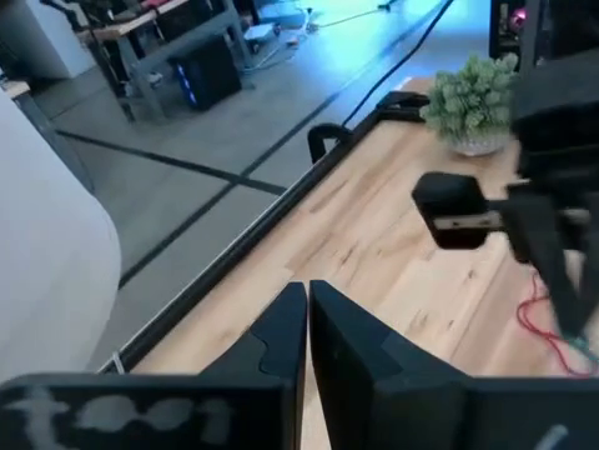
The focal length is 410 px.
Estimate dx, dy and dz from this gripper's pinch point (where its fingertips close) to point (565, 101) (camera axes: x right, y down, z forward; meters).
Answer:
(0.133, -0.083, 0.104)

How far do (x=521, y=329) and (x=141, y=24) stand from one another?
11.751ft

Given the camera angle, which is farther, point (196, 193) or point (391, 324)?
point (196, 193)

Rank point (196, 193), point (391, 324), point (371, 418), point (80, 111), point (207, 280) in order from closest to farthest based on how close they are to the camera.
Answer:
1. point (371, 418)
2. point (391, 324)
3. point (207, 280)
4. point (196, 193)
5. point (80, 111)

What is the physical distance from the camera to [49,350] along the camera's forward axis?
0.21 m

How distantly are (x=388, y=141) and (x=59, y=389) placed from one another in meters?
0.78

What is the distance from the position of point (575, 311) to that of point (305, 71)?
12.126ft

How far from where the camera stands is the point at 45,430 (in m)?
0.03

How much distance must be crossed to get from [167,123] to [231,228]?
190.4cm

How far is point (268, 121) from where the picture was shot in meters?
3.02

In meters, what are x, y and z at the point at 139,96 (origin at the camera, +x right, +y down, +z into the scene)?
(-1.537, -1.222, 3.766)

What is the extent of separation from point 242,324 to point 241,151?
7.785 ft

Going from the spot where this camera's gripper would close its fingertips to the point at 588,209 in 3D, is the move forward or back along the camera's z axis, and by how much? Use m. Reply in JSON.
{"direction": "forward", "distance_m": 0.112}

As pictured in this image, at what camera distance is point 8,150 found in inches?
7.69

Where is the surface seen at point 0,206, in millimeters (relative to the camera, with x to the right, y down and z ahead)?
(-146, -9, 186)

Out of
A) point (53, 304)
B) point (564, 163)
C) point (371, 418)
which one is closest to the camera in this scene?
point (371, 418)

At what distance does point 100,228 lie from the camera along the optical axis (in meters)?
0.27

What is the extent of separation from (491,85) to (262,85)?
3307 mm

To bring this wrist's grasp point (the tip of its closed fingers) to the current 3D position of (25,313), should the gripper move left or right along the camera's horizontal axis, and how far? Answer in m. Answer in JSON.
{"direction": "left", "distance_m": 0.140}

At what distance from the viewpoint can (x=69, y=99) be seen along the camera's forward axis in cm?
491.2

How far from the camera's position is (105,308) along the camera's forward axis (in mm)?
256

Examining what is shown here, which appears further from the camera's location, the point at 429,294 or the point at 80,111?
the point at 80,111

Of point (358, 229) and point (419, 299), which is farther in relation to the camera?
point (358, 229)

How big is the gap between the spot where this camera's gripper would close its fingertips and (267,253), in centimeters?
50.8

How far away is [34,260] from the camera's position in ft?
0.66

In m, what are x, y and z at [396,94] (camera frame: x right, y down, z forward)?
(0.202, -0.275, 0.869)

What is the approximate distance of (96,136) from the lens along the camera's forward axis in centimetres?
378.3
